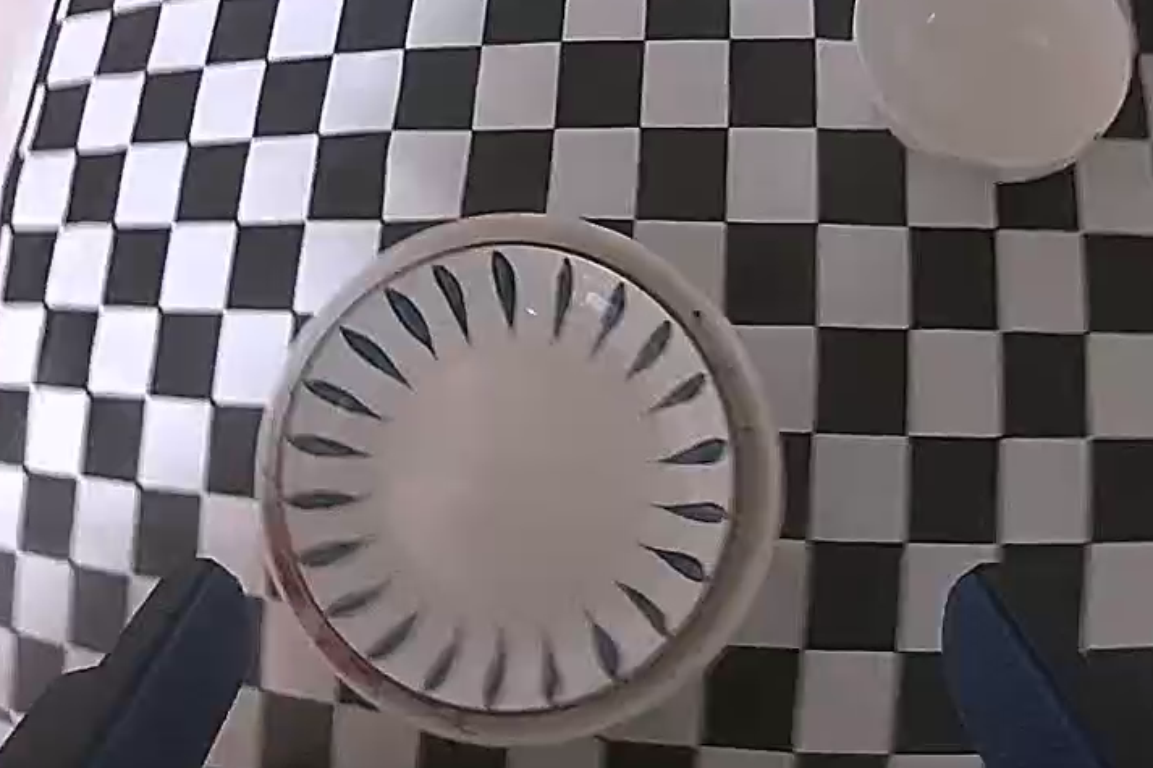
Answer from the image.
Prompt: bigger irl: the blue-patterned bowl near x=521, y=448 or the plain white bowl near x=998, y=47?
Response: blue-patterned bowl

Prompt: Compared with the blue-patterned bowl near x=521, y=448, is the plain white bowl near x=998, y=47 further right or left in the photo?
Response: right

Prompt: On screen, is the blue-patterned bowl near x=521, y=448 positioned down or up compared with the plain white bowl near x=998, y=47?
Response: down

